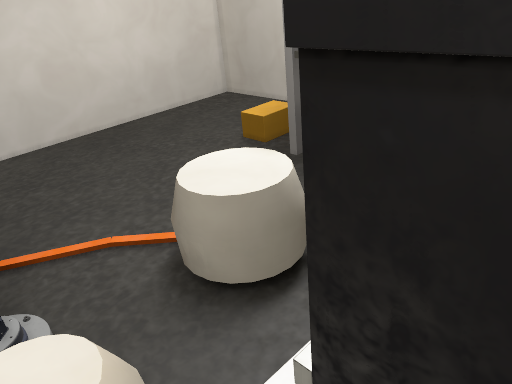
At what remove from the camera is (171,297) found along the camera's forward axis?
158.5cm

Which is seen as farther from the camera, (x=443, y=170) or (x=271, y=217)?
(x=271, y=217)

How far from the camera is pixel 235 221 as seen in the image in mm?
1442

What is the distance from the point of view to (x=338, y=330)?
0.57 metres

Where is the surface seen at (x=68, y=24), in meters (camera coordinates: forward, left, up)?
(3.276, 1.485, 1.327)

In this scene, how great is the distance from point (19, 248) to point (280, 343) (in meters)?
1.42

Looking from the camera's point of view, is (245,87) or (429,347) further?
(245,87)

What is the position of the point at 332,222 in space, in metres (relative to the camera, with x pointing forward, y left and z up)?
(0.501, -0.093, -0.037)

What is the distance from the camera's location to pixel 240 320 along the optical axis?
144.3 cm

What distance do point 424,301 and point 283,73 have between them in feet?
12.08

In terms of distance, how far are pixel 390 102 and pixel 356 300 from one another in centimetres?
25.9

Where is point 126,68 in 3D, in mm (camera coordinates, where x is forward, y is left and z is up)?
(3708, 1161, 1107)

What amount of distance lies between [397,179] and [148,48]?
3.81 meters

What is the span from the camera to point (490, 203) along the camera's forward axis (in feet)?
1.17

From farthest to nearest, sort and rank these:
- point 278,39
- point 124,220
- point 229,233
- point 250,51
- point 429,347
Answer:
1. point 250,51
2. point 278,39
3. point 124,220
4. point 229,233
5. point 429,347

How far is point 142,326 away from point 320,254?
43.83 inches

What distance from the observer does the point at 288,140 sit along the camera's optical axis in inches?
118.75

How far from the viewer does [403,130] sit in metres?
0.39

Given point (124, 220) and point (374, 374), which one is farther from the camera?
point (124, 220)

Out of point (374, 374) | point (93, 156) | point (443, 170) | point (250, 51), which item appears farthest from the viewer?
point (250, 51)

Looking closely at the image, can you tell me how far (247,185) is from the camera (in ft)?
4.83

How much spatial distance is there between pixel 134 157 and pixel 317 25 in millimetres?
2767

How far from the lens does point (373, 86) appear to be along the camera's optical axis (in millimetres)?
393
